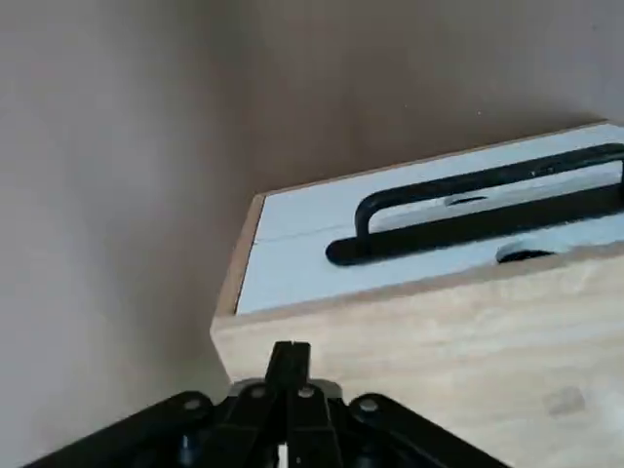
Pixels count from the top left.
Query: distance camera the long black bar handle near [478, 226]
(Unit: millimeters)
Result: I'd say 223 millimeters.
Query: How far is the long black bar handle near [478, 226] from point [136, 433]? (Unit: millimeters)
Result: approx 201 millimeters
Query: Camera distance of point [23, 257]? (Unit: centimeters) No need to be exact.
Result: Maybe 40 centimeters.
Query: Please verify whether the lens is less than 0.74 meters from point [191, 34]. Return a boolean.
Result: true
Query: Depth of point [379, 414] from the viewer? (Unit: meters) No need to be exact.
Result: It's 0.10 meters away.
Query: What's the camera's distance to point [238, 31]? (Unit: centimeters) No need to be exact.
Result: 31 centimeters from the camera.
